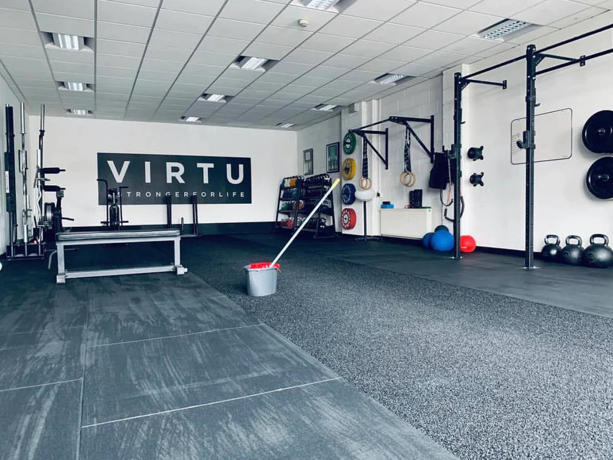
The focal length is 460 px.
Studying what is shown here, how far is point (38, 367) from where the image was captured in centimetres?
227

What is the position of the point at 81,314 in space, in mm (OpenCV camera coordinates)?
(-1639, 619, 3365)

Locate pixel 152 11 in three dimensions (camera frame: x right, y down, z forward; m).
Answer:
(-1.68, -2.38, 5.04)

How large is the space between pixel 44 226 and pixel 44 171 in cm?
101

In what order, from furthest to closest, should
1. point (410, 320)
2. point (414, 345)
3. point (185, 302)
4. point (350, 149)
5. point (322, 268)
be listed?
point (350, 149), point (322, 268), point (185, 302), point (410, 320), point (414, 345)

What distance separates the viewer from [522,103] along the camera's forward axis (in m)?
6.36

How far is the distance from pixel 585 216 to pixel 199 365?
5.17 meters

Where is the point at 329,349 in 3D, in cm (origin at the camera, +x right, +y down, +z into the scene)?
(12, 65, 249)

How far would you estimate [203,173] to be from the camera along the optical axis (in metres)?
12.0

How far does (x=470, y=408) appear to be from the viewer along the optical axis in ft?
5.75

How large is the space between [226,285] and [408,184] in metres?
4.88

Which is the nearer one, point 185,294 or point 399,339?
point 399,339

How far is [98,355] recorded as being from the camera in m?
2.46

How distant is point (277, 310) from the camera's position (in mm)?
3404

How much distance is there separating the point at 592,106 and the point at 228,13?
4.35m

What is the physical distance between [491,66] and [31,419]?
709cm

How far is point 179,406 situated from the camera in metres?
1.83

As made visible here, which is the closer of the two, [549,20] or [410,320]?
[410,320]

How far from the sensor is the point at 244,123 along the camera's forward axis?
1174 centimetres

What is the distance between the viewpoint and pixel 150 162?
11445 millimetres

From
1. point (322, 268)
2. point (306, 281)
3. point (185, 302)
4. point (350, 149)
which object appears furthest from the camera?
point (350, 149)

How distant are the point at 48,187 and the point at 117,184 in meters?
4.19

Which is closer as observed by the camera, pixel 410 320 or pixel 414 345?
pixel 414 345
